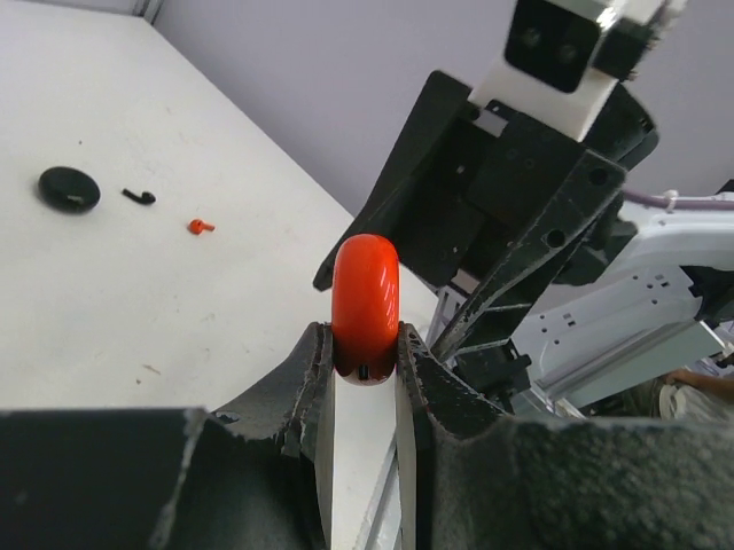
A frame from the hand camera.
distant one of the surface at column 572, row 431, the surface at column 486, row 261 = The surface at column 486, row 261
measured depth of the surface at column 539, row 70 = 215 millimeters
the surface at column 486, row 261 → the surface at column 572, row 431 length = 219 millimeters
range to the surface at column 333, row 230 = 717 millimeters
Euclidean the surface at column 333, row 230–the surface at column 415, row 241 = 477 millimeters
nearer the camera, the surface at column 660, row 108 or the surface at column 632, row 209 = The surface at column 632, row 209
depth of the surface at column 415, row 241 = 251 millimeters
